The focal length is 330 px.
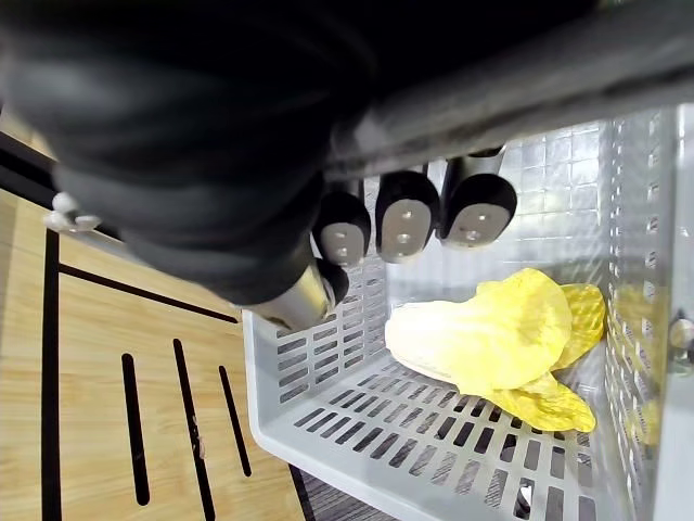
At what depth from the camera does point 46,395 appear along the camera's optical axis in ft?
1.144

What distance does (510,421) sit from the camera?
0.243 meters

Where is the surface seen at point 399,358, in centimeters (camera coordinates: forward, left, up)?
(31.9, -5.8, -8.4)

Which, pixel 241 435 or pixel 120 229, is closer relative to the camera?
pixel 120 229

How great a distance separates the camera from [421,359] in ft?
1.033

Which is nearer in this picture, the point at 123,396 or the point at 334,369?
the point at 334,369

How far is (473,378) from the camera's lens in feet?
0.927

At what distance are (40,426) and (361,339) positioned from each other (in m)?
0.337

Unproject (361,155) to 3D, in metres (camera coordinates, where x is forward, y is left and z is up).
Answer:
(0.070, -0.005, 0.025)

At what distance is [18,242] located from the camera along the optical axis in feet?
1.370

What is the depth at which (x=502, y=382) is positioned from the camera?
265mm

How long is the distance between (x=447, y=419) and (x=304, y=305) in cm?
20.4

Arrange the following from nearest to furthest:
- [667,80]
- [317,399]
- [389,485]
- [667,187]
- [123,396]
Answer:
[667,80] < [667,187] < [389,485] < [317,399] < [123,396]

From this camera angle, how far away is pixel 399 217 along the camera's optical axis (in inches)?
3.78

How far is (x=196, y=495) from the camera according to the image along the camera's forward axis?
434 millimetres

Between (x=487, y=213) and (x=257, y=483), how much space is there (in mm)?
599

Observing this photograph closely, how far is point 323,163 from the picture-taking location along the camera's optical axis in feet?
0.218

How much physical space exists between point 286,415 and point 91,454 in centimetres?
25.0

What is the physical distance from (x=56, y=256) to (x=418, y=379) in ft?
1.660

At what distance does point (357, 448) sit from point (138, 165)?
0.241 m

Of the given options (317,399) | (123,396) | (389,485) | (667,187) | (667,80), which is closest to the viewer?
(667,80)

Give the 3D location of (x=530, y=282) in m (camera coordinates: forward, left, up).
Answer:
(0.265, -0.154, -0.008)

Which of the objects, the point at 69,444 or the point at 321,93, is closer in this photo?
the point at 321,93
